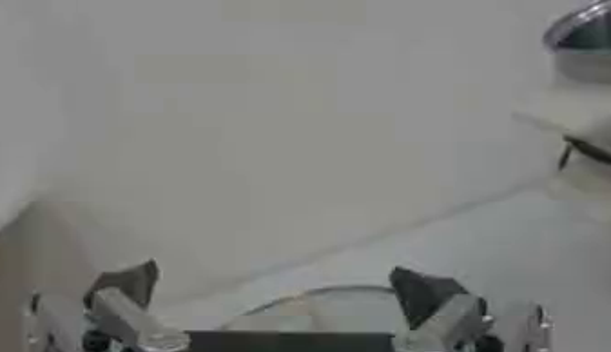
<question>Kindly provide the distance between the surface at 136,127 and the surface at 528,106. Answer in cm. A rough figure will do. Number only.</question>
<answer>47</answer>
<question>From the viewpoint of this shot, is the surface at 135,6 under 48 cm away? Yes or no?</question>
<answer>no</answer>
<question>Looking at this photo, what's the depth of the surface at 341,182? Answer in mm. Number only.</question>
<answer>741</answer>
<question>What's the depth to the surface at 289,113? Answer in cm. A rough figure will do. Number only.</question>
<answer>71</answer>
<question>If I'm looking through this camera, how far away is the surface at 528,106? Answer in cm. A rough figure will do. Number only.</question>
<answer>39</answer>
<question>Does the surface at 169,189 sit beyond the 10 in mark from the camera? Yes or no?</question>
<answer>yes</answer>
